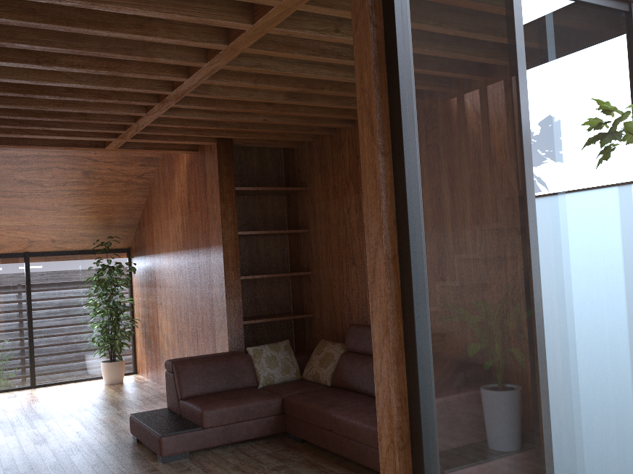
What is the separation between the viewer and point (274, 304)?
601cm

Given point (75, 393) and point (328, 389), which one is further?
point (75, 393)

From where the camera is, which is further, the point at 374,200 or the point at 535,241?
the point at 374,200

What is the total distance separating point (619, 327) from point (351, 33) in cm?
208

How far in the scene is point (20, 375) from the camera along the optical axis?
23.7 feet

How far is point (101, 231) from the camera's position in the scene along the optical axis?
24.4ft

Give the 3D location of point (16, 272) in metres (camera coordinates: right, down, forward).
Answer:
(-3.42, 0.41, 7.26)

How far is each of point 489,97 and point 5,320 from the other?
22.5ft

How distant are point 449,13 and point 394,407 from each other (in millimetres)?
1204

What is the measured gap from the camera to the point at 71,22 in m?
2.70

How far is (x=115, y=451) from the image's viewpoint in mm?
4468

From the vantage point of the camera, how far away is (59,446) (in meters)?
4.70

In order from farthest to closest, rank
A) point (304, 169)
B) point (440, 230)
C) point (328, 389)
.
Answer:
point (304, 169), point (328, 389), point (440, 230)

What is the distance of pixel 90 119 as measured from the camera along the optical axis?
4.34 m

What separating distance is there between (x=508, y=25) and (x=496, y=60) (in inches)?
3.6

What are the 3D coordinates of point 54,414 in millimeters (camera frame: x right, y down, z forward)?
(-2393, 1621, 5813)

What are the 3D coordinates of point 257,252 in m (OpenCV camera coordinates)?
(-0.55, 0.14, 5.95)

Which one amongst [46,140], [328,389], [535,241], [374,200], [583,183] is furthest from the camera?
[46,140]

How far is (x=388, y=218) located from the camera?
2062mm

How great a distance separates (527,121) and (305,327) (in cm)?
443

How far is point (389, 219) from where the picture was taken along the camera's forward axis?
206cm

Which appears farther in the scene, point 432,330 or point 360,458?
point 360,458

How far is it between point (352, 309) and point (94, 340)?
10.8ft
